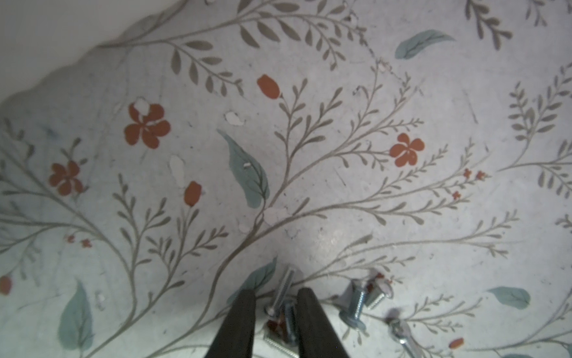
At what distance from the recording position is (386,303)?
0.10 m

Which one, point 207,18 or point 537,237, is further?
point 537,237

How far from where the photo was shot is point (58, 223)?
81 millimetres

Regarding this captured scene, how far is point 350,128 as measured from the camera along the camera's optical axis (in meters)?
0.09

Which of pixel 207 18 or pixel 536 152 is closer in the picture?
pixel 207 18

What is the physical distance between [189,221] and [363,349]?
0.284ft

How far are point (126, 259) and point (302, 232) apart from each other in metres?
0.07

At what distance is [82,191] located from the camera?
8.1cm

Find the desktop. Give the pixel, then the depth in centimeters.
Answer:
(321, 152), 8.7 centimeters

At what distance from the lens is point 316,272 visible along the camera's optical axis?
9.6cm

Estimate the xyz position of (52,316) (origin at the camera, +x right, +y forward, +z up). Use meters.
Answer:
(-0.095, 0.087, -0.052)

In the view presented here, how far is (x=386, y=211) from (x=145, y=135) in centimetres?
10.1

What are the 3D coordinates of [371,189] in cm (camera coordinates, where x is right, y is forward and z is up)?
(3.6, 9.2, -0.4)

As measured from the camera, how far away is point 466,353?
0.11 m

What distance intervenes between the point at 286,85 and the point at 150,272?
3.50 inches

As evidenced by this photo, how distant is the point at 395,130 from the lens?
90mm

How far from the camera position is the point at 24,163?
0.07 metres
